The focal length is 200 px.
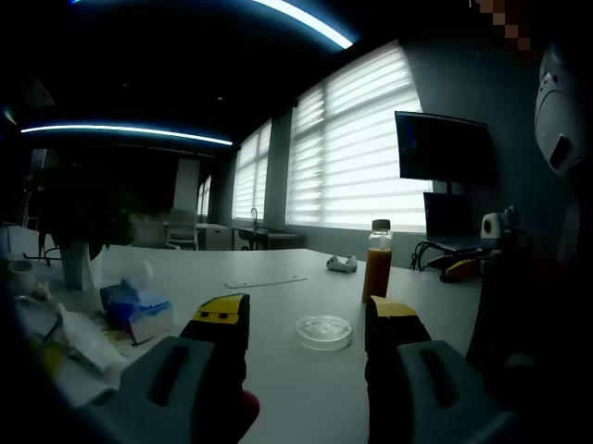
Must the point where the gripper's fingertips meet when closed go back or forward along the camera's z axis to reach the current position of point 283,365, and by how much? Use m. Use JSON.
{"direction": "forward", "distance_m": 0.114}

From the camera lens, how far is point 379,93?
1.481m

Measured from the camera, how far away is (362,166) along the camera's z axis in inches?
66.27

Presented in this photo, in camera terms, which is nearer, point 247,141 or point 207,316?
point 207,316

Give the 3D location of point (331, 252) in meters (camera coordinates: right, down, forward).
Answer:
(0.288, 0.351, 1.916)

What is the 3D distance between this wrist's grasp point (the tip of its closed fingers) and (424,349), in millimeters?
88

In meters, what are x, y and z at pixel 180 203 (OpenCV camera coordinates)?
(-3.044, -0.317, 4.222)

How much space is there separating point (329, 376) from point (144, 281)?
61.8cm

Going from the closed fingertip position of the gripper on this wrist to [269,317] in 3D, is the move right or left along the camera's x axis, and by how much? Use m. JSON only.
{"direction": "left", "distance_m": 0.073}

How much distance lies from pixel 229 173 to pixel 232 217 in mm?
1218

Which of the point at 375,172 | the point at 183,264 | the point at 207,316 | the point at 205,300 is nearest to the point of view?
the point at 207,316

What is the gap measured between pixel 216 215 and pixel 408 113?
5.238 meters

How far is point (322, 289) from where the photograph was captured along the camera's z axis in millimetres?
599

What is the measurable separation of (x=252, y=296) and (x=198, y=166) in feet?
16.583

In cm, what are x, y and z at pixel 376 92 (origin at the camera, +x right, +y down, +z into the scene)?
(71.2, -119.4, 150.5)

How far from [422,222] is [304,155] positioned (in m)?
1.683

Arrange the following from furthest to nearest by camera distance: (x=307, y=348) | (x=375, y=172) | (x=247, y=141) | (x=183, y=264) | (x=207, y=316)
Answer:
(x=247, y=141) > (x=375, y=172) > (x=183, y=264) > (x=307, y=348) > (x=207, y=316)

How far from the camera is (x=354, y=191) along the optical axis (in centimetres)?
175.3

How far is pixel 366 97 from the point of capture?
161.4 cm

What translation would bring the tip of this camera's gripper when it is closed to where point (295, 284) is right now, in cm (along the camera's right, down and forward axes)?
(-2.2, 18.3, 52.4)

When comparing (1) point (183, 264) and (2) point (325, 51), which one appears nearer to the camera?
(1) point (183, 264)

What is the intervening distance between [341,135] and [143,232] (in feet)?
8.922

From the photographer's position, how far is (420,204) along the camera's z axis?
4.026 feet

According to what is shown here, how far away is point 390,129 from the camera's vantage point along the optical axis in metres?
1.430

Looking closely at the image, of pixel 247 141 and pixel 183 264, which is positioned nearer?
pixel 183 264

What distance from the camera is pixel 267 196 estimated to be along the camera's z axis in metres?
3.132

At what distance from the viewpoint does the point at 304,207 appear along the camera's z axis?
2.352 metres
